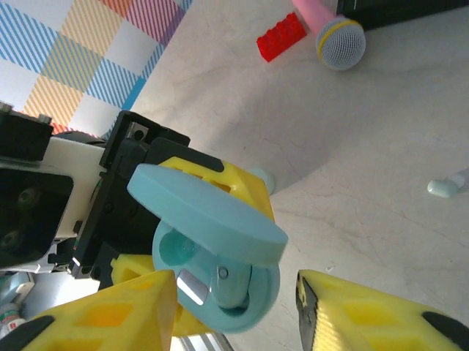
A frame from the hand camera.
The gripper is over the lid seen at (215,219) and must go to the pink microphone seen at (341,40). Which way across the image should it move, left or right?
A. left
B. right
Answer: B
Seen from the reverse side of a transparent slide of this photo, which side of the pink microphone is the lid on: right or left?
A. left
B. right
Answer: B
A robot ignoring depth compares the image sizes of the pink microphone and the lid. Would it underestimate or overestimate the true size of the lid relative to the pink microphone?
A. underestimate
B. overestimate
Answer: B
